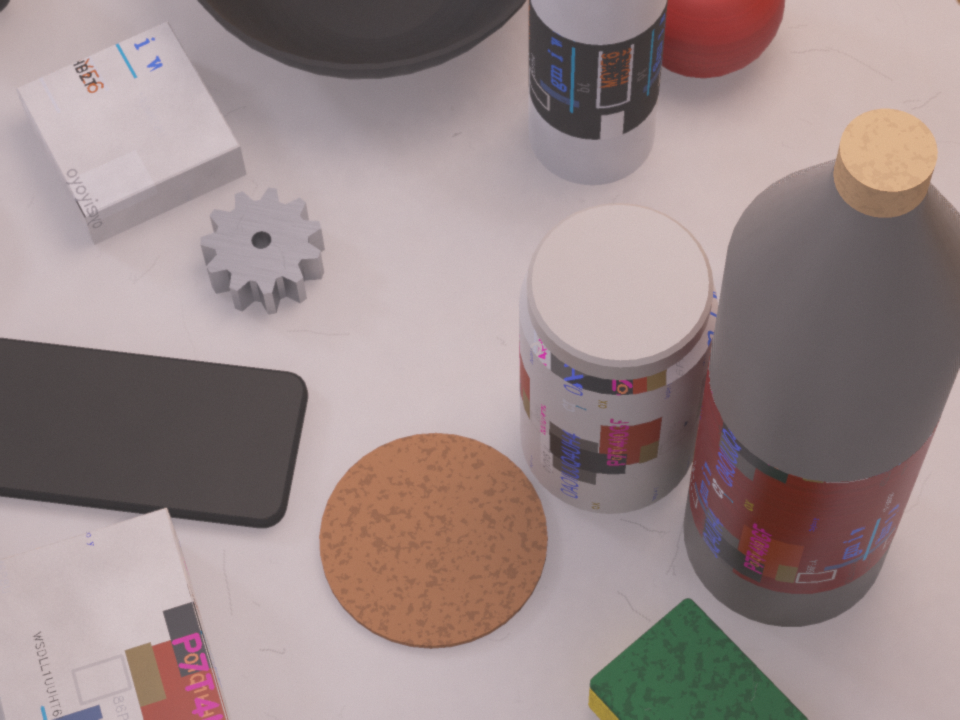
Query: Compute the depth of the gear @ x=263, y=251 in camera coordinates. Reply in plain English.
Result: Approximately 1006 millimeters.
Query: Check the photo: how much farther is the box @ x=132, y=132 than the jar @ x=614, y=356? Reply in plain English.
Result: My estimate is 188 millimeters.
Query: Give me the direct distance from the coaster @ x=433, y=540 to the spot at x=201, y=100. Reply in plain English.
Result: approx 239 millimeters
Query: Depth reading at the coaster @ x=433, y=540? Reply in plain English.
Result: 959 millimeters.
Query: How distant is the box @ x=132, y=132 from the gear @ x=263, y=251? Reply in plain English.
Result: Approximately 87 millimeters.
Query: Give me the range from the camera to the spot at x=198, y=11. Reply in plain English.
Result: The camera is 1091 millimeters from the spot at x=198, y=11.
